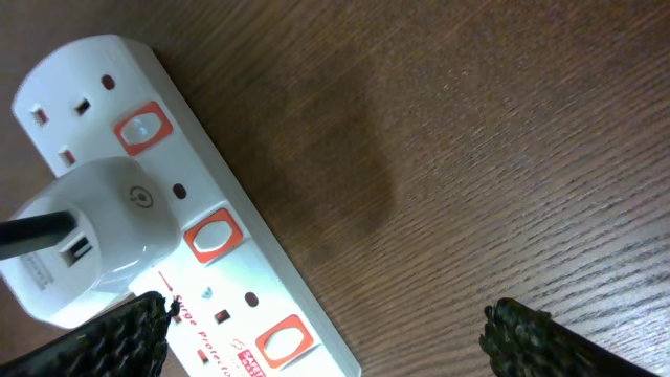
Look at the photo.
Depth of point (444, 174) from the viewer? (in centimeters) 14.2
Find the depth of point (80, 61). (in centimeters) 14.7
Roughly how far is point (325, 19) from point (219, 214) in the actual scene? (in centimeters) 9.5
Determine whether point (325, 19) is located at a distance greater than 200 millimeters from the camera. no
